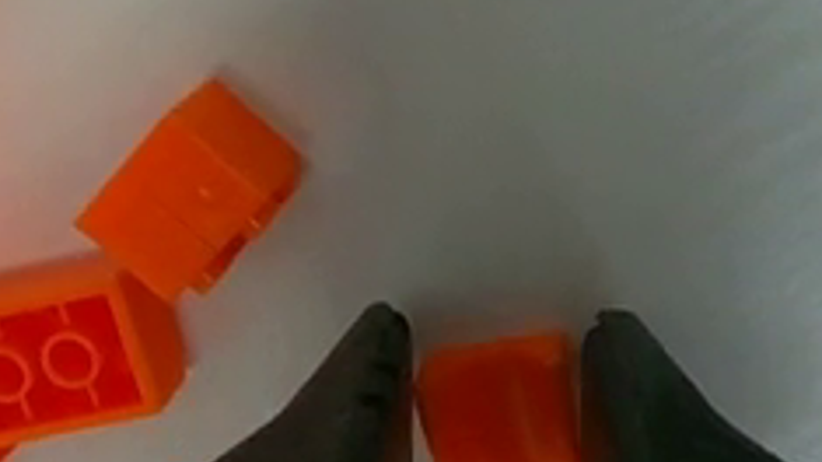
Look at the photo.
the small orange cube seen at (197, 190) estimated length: 2.1 cm
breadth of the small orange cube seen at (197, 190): 1.4 cm
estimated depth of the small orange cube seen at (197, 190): 13.9 cm
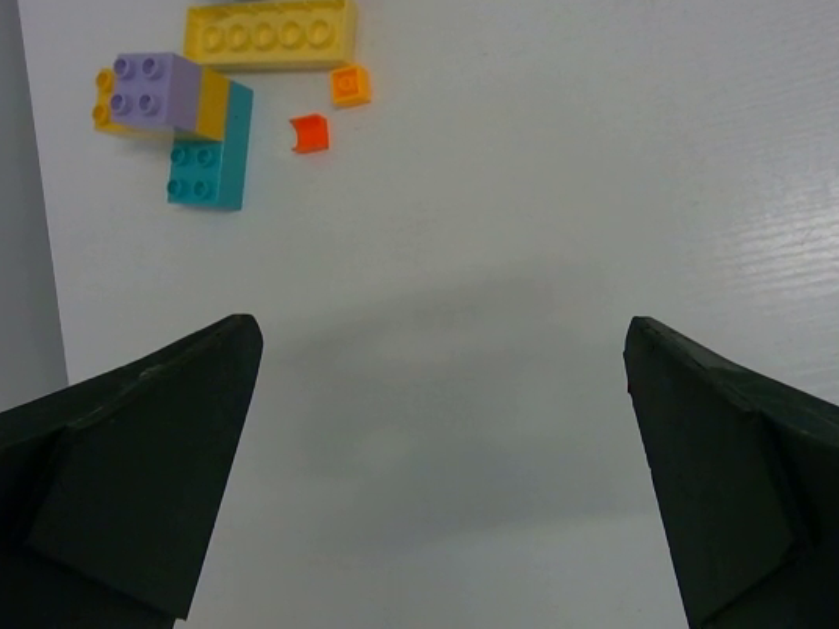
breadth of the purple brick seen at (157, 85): 3.6 cm
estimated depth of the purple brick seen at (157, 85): 26.5 cm
